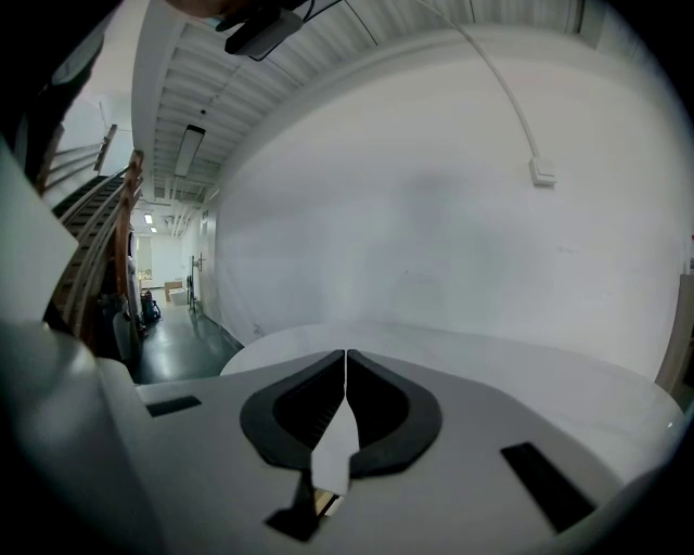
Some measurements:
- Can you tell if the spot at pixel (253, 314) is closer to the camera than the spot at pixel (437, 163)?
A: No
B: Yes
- A
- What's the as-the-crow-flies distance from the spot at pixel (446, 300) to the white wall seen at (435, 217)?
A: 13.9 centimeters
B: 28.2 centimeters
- B
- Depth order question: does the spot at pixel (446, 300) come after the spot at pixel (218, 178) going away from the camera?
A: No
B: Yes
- A
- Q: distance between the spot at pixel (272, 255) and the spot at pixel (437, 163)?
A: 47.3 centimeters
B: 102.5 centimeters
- B
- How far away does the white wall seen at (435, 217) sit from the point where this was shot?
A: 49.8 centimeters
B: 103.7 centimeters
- A
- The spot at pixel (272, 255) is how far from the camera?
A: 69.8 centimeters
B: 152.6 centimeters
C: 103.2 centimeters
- C
